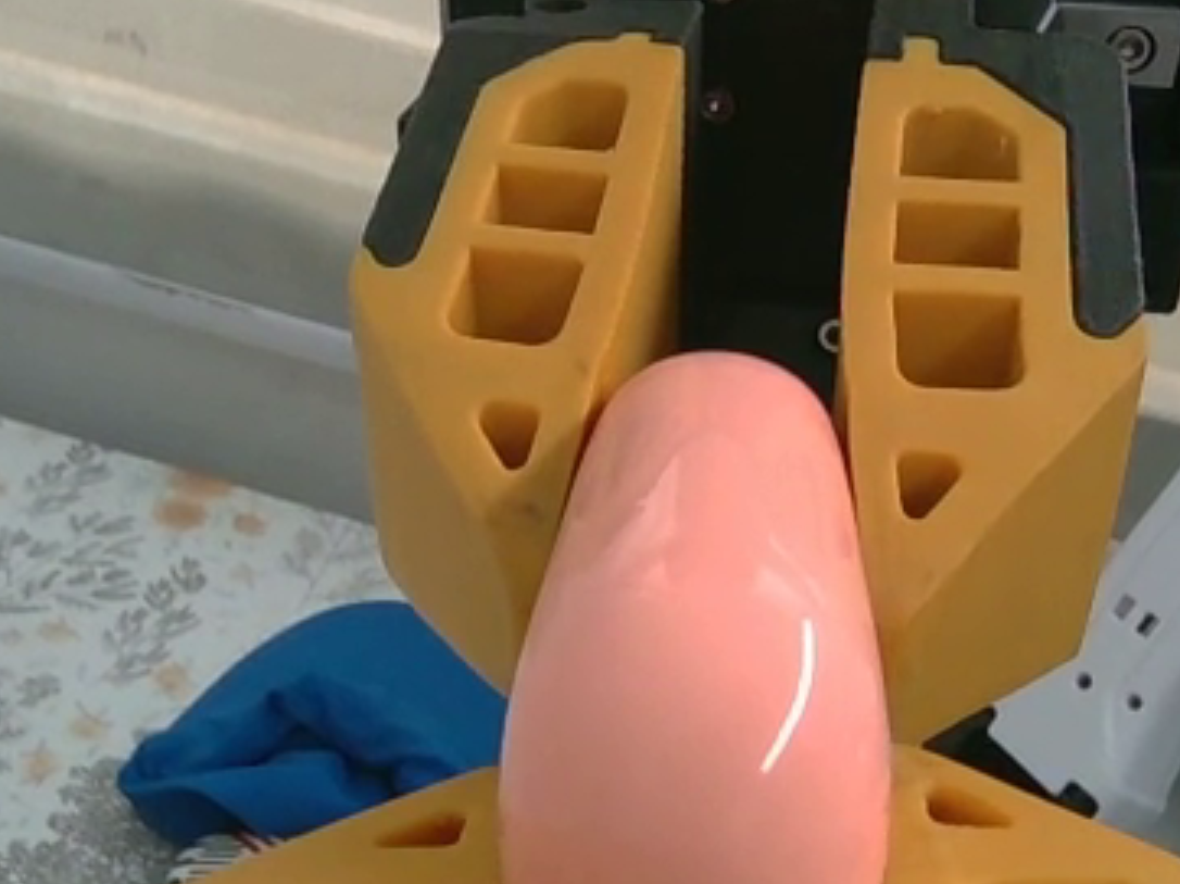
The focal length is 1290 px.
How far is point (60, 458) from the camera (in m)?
0.742
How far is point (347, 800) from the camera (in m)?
0.518
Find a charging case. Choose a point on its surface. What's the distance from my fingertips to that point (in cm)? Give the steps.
Where the fingertips would meet: at (687, 828), depth ≈ 9.3 cm
Charging case: at (692, 745), depth ≈ 6.4 cm
Ahead = object depth − fingertip depth = 6.4 − 9.3 = -2.9 cm
Right of the fingertips ≈ 0.0 cm
Down from the fingertips ≈ -1.5 cm
Distance = √(ahead² + right² + down²) = √((-2.9)² + 0.0² + (-1.5)²) = 3.3 cm
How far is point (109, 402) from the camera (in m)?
0.879
